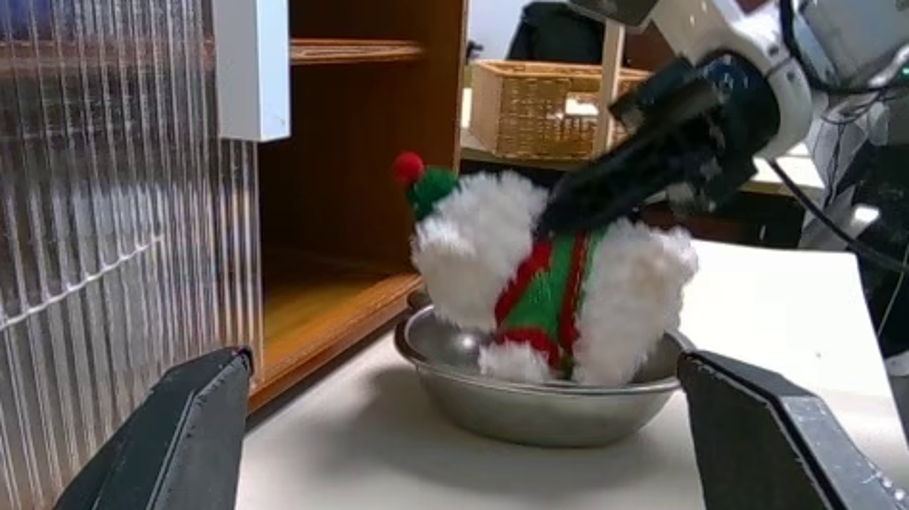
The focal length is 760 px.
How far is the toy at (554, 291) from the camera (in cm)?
35.4
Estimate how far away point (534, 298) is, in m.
0.348
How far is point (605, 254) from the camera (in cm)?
34.1
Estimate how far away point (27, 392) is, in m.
0.238
